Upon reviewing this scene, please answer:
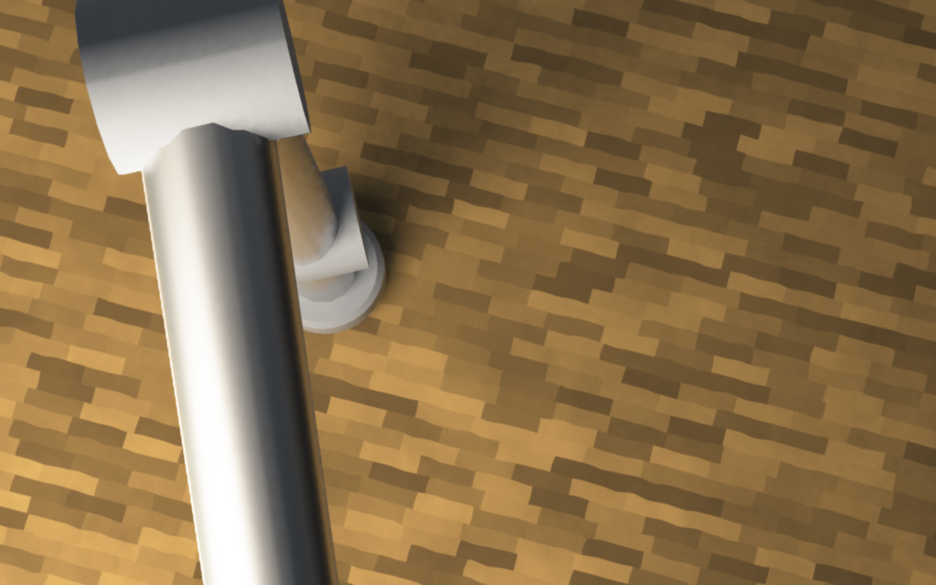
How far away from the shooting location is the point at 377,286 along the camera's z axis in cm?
117.1

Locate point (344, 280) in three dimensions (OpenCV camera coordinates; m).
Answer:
(-0.077, -0.007, 1.128)

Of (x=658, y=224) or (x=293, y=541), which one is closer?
(x=293, y=541)

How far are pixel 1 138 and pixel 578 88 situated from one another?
1.276 ft

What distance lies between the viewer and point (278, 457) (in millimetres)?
611

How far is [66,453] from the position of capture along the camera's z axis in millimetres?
1190

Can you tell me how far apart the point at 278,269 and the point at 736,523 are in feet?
2.096

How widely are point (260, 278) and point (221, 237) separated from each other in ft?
0.063

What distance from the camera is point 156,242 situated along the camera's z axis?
1.998 feet

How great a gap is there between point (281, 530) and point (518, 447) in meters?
0.585

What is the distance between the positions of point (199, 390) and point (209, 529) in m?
0.048

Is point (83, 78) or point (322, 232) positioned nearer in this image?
point (322, 232)

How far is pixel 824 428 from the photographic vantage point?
3.905 feet

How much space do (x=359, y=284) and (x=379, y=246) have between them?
0.092 ft

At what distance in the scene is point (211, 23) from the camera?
0.585m

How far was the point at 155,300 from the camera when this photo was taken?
120.4 centimetres

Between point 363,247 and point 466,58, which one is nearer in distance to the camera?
point 363,247

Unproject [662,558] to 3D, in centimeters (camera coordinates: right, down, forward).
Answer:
(12.6, 17.2, 117.9)

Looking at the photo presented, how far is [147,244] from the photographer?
120.9 cm

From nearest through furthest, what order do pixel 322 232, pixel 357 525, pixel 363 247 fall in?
1. pixel 322 232
2. pixel 363 247
3. pixel 357 525

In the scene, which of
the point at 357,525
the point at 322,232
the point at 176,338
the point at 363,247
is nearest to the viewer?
the point at 176,338

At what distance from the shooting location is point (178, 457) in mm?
1189

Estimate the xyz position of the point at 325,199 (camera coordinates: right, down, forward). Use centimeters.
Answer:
(-7.1, -4.6, 89.7)
